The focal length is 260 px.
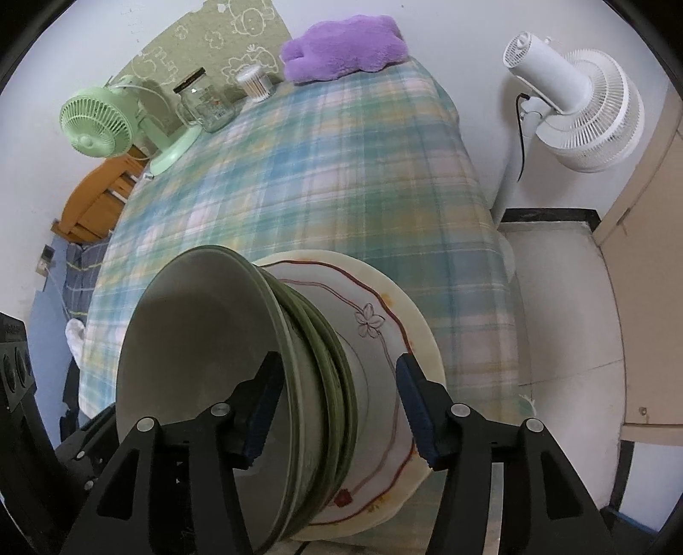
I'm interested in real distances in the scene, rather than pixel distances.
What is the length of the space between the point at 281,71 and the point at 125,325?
22.69 inches

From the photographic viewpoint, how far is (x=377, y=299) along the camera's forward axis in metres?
0.15

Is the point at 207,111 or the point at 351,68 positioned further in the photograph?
the point at 207,111

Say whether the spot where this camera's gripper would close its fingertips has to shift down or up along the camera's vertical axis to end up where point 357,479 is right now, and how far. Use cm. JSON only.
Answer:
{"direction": "down", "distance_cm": 6.5}

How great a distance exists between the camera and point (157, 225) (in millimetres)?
360

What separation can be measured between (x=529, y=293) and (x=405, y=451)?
96.6 centimetres

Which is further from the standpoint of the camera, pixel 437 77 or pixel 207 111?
pixel 437 77

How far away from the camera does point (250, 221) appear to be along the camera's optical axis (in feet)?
0.91

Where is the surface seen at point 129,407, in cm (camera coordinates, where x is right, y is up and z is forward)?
(-12.5, -6.8, 10.8)

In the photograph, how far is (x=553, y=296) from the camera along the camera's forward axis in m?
0.76

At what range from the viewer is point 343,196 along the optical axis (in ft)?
0.81

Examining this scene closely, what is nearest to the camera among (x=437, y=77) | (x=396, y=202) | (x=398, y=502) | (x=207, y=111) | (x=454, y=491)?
(x=454, y=491)

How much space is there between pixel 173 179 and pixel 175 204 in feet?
0.31

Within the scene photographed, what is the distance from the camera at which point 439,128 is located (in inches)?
9.68

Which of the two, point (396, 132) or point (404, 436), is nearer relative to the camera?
point (404, 436)

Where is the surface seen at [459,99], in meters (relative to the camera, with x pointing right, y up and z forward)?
(0.284, 0.454, 0.448)

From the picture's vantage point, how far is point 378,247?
0.22 metres

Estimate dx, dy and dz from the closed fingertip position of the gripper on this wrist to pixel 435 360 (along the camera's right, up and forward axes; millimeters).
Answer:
(50, 0, 3)

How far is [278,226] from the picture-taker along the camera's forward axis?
0.855 ft

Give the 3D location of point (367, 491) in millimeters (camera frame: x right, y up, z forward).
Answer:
(15, -107, 112)

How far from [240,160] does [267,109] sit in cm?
14.8

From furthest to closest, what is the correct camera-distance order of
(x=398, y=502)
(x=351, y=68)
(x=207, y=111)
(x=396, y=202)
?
(x=207, y=111) > (x=351, y=68) > (x=396, y=202) > (x=398, y=502)

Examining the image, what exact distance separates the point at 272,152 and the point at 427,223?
0.24 m

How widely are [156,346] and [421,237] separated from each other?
20.9cm

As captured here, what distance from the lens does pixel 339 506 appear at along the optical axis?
113 millimetres

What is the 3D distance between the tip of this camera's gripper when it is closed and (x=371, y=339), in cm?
2.6

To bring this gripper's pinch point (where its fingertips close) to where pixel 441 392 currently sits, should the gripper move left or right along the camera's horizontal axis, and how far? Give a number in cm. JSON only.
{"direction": "right", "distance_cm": 3.6}
